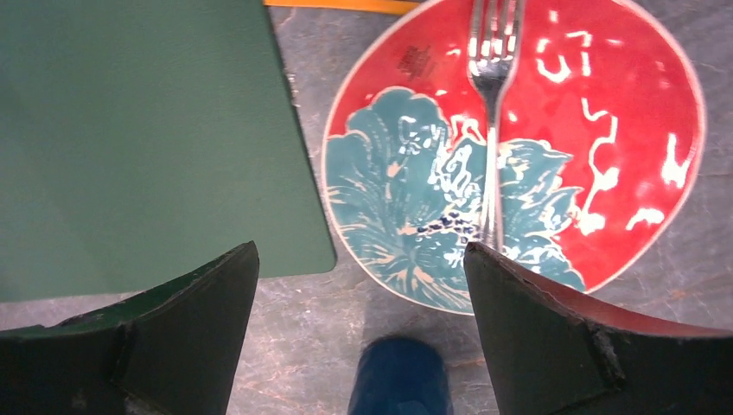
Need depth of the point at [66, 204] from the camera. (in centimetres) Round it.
approximately 31 cm
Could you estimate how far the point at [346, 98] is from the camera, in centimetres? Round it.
approximately 21 cm
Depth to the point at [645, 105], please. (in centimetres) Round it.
approximately 20 cm
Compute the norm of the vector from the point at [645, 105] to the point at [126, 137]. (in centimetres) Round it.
approximately 33 cm
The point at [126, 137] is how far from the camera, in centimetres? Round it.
approximately 27 cm
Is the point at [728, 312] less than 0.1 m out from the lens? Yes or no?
no
